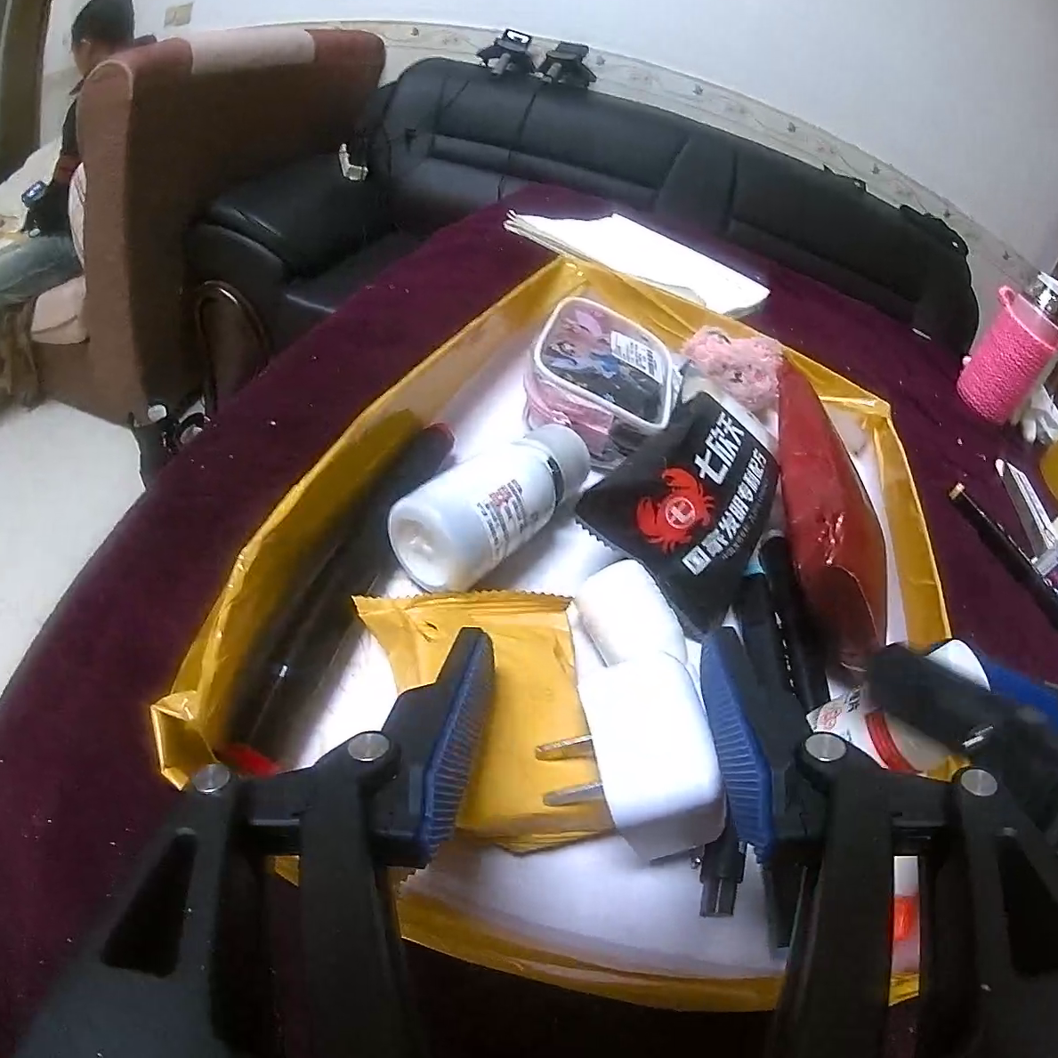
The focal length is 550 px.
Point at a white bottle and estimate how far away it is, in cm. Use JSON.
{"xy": [482, 514], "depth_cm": 15.5}
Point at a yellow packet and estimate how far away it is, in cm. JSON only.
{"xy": [530, 702], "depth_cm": 13.1}
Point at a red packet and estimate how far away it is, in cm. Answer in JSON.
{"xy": [829, 514], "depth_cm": 18.1}
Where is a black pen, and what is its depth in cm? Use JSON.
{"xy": [1015, 550], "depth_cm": 29.0}
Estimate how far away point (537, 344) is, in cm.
22.6
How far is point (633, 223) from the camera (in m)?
0.506
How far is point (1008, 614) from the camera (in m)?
0.259
